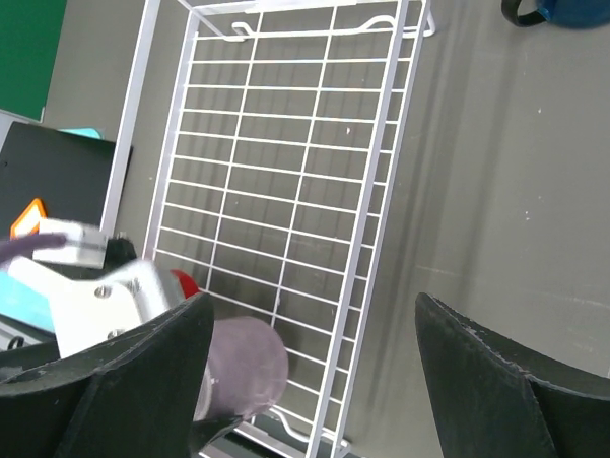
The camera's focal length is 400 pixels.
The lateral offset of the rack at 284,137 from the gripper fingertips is thirty-seven millimetres to the left.
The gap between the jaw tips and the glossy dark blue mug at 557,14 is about three hundred eight millimetres.
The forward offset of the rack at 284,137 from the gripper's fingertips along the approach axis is two hundred eighty-four millimetres.
